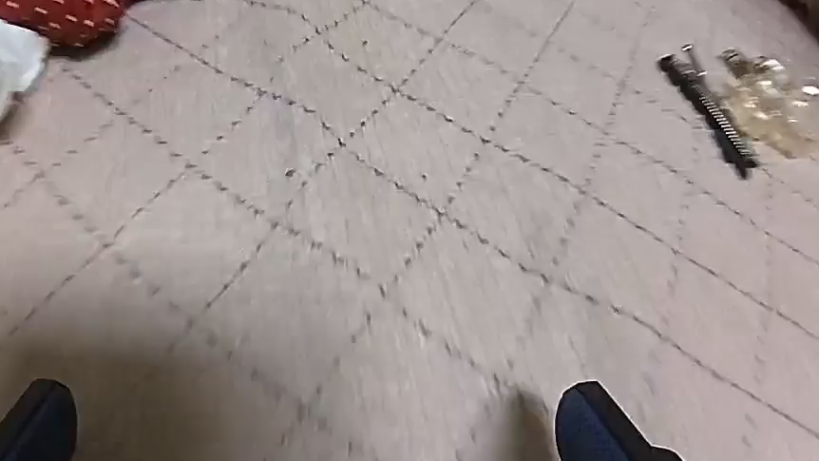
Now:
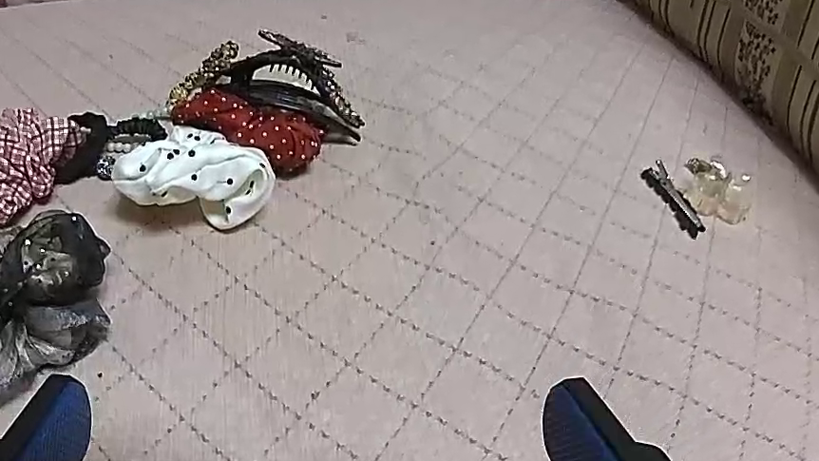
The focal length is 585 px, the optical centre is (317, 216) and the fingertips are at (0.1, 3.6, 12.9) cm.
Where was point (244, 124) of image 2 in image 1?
out of view
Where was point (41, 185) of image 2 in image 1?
out of view
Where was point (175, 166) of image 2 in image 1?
out of view
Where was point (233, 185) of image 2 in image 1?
out of view
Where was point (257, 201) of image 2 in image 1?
out of view
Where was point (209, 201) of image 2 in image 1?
out of view
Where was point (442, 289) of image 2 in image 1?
[299, 266]
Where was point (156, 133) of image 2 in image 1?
out of view
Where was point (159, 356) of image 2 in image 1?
out of view
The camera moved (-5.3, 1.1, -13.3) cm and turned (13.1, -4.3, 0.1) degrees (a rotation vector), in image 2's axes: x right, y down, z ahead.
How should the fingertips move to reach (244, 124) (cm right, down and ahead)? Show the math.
Match in image 1: out of view, so can't triangulate
Depth: about 32.6 cm
Right of the camera = (x - centre x) * depth / focal length = (244 - 317) * 32.6 / 585 = -4.1 cm
Down from the camera = (y - centre y) * depth / focal length = (124 - 216) * 32.6 / 585 = -5.1 cm
From the fingertips = (right, down, depth) - fingertips = (-4.1, -5.1, 32.6) - (0.1, 3.6, 12.9) = (-4.2, -8.7, 19.7) cm
Between the fingers? no
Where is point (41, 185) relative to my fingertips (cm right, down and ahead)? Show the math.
Match in image 1: out of view, so can't triangulate
Depth: about 30.3 cm
Right of the camera: about -15.5 cm
Down from the camera: about -1.7 cm
From the fingertips = (right, down, depth) - fingertips = (-15.5, -1.7, 30.3) - (0.1, 3.6, 12.9) = (-15.6, -5.3, 17.4) cm
Between the fingers? no
